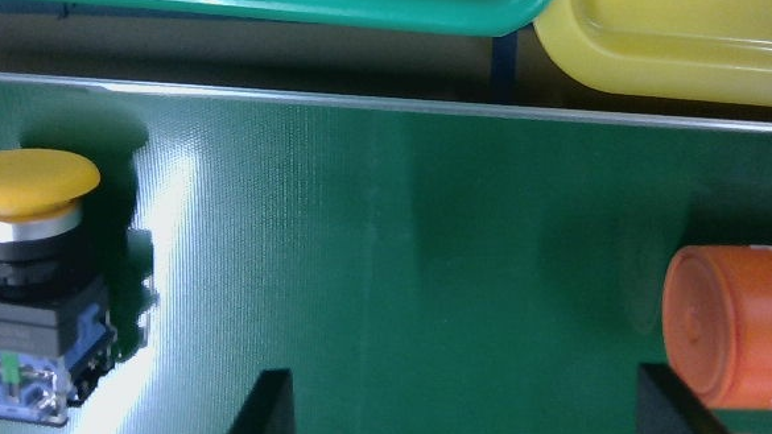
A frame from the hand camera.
Q: If the photo were cut along a vertical line running between the yellow button @ [37, 256] and the orange cylinder @ [756, 329], which piece would hold the orange cylinder @ [756, 329], the right or left one?
A: Right
Q: Which half of a non-mirrored copy of this photo contains the orange cylinder @ [756, 329], left or right?
A: Right
